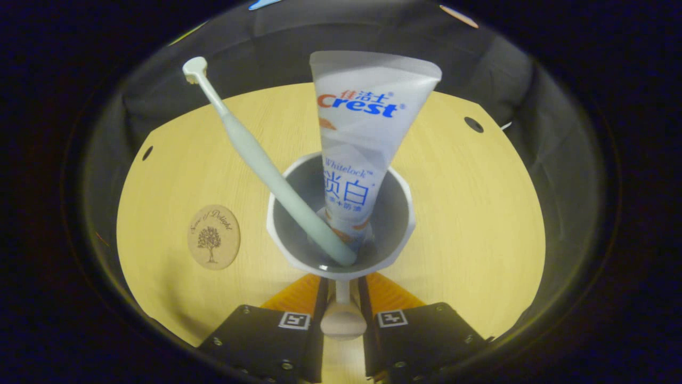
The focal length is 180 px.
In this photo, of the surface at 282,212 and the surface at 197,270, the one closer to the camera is the surface at 282,212.
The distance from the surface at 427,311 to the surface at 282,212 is 9.8 centimetres.
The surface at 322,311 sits 8.4 centimetres from the camera.
